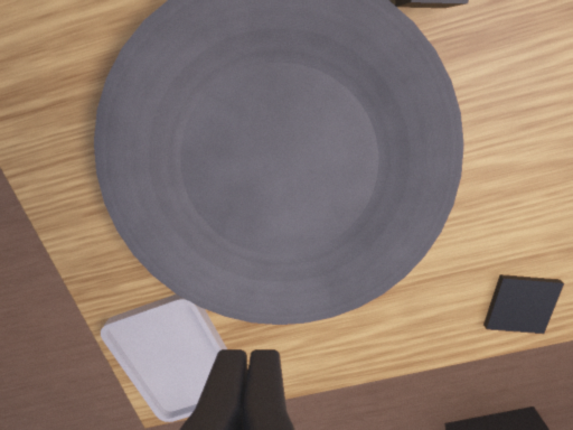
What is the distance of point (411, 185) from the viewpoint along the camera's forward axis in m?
0.28

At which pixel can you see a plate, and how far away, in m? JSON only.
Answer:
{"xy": [279, 152], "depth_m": 0.275}

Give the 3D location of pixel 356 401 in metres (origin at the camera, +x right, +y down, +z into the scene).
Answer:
(0.236, 0.627, 1.411)

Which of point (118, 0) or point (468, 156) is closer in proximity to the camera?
point (118, 0)

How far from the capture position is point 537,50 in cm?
25.5

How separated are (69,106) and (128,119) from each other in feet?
0.15

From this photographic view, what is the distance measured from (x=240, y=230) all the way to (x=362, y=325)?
12.6 centimetres

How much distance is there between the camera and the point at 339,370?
1.152ft

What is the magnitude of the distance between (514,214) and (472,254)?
40 millimetres

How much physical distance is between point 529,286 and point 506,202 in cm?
7.1

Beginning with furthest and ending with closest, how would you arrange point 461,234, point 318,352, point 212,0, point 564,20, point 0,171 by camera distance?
point 0,171, point 318,352, point 461,234, point 564,20, point 212,0

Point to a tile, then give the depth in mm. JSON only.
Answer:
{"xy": [523, 304], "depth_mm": 319}

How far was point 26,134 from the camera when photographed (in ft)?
0.90

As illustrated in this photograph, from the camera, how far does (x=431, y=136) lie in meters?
0.26

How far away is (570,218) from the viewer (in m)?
0.30

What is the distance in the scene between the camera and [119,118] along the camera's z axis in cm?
25.4

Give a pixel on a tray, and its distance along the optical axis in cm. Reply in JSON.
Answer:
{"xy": [165, 353], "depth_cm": 34.1}

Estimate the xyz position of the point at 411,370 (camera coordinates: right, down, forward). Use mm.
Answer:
(105, 130, 351)

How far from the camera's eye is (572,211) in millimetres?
296

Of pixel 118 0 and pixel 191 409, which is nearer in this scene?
pixel 118 0
